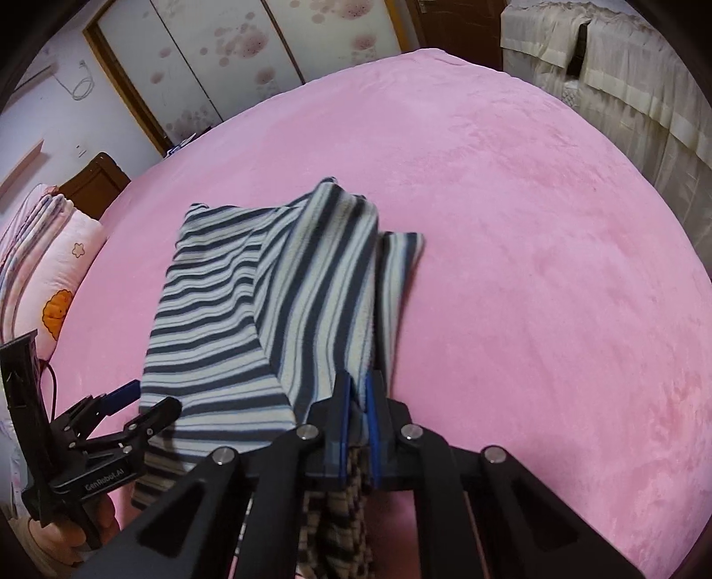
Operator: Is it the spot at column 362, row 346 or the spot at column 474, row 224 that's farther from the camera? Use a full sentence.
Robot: Of the pair the spot at column 362, row 346 and the spot at column 474, row 224, the one farther out is the spot at column 474, row 224.
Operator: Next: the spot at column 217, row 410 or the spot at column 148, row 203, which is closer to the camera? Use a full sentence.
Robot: In the depth comparison of the spot at column 217, row 410 and the spot at column 148, row 203, the closer one is the spot at column 217, row 410.
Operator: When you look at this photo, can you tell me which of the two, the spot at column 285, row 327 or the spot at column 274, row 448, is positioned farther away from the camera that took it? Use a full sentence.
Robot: Of the spot at column 285, row 327 and the spot at column 274, row 448, the one with the larger depth is the spot at column 285, row 327.
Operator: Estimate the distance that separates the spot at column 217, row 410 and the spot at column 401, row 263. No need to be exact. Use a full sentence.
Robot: Measured in 3D, the distance from the spot at column 217, row 410 to the spot at column 401, row 263 is 15 cm.
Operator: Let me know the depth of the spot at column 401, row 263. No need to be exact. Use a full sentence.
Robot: In this image, the depth of the spot at column 401, row 263 is roughly 17 cm.
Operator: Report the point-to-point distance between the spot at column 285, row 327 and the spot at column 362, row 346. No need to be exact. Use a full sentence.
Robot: Going straight from the spot at column 285, row 327 to the spot at column 362, row 346 covers 5 cm.
